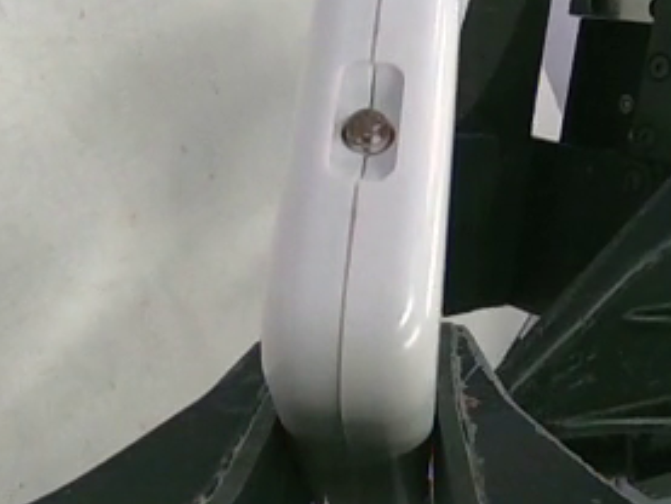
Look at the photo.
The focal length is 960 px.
Point column 616, row 54 is it farther from camera than point column 90, row 190?
no
At what distance from the camera does point column 400, row 495 appear? Spell it out.
eighty-one millimetres
Where along the depth axis is point column 492, row 495, counting from the camera? Spell it out.
eighty-one millimetres
Give the depth of point column 197, row 456 relative to the camera. Spell it out.
ninety-one millimetres
Which would the camera see as farther away: point column 221, row 490 or point column 139, row 42?
point column 139, row 42
